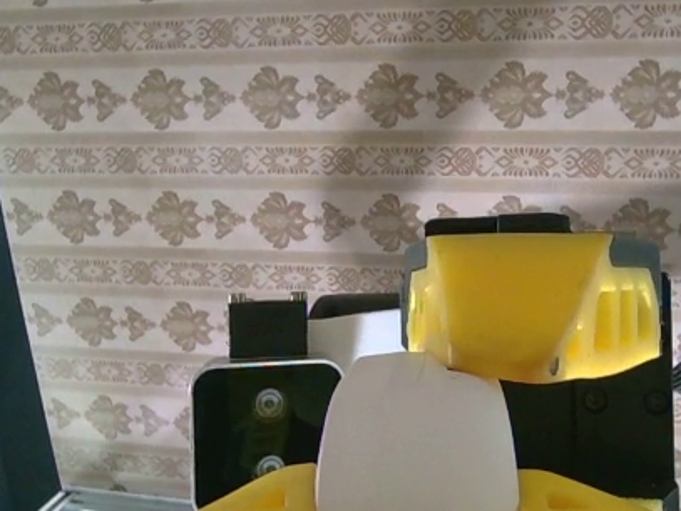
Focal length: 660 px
Q1. Who's farther from the camera here, point (593, 188) or point (566, 252)?
A1. point (593, 188)

Q2. Who's farther from the camera here, point (263, 87) or point (581, 253)?
A2. point (263, 87)

Q3. Who's farther from the camera here, point (628, 340) or point (583, 188)?
A3. point (583, 188)

